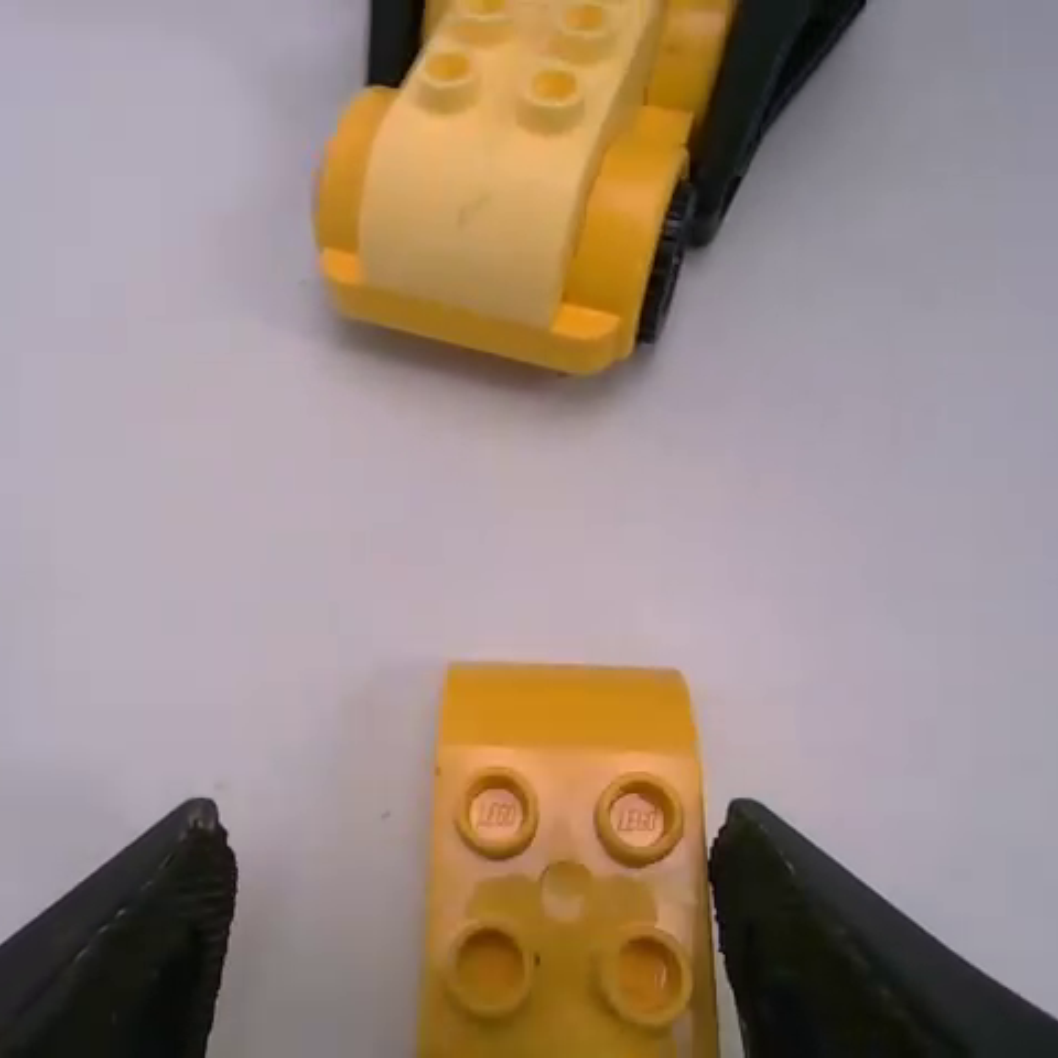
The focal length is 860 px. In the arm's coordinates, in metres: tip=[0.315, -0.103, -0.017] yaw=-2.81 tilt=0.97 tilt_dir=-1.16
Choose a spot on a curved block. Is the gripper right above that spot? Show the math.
Curved block: pixel (565, 889)
Going straight down, the gripper lands at: (467, 851)
Offset right in the picture ≈ 0.011 m
Offset up in the picture ≈ -0.004 m
Picture right, in the arm's axes = (cos(yaw), sin(yaw)) = (cos(-2.81), sin(-2.81)) = (-0.946, -0.326)
Picture up, in the arm's axes = (-sin(yaw), cos(yaw)) = (0.326, -0.946)
Move = offset right × picture right + offset up × picture up = 0.011 × (-0.946, -0.326) + (-0.004) × (0.326, -0.946) = (-0.012, 0.000) m
Target = tip + move = (0.315, -0.103) + (-0.012, 0.000) = (0.303, -0.103) m
Length of the move = √((-0.012)² + 0.000²) = 0.012 m
Lined up (within 0.02 m)? 0.012 < 0.02, so yes
